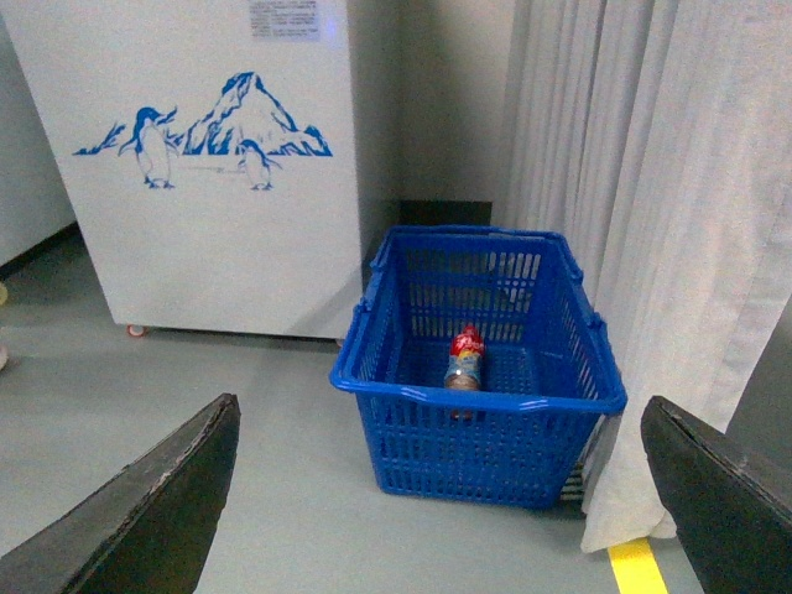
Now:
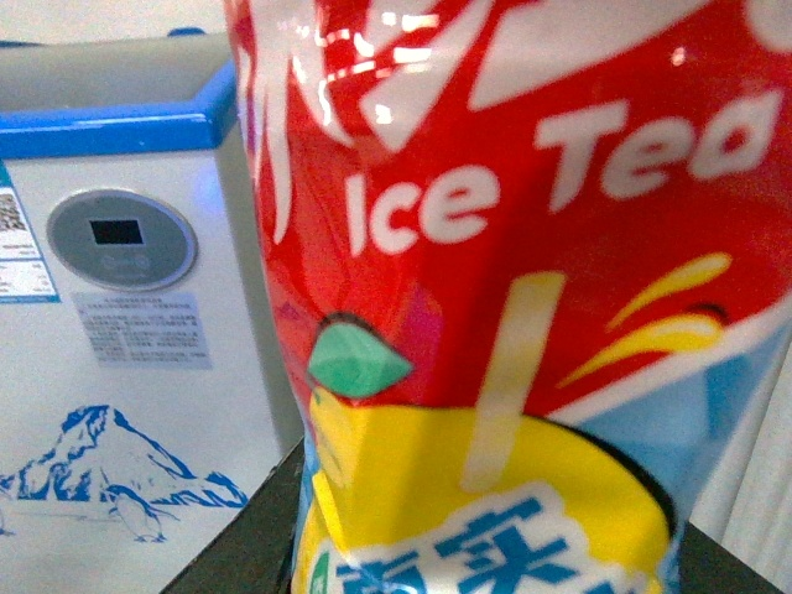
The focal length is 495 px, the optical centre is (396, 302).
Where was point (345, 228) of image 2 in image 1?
out of view
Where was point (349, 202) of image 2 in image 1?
out of view
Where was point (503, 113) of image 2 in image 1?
out of view
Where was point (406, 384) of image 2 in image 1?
out of view
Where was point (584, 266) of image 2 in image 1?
out of view
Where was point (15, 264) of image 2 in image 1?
out of view
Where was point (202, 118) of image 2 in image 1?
out of view
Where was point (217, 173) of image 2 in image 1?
out of view
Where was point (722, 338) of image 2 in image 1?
out of view
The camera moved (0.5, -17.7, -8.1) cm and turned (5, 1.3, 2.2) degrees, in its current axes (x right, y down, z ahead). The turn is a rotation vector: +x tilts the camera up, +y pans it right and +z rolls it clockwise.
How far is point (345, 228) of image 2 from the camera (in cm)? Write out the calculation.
Match in image 1: out of view, so can't triangulate
Estimated depth ≈ 6.2 cm
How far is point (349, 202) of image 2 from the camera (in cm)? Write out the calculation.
Match in image 1: out of view, so can't triangulate
Estimated depth ≈ 6.1 cm
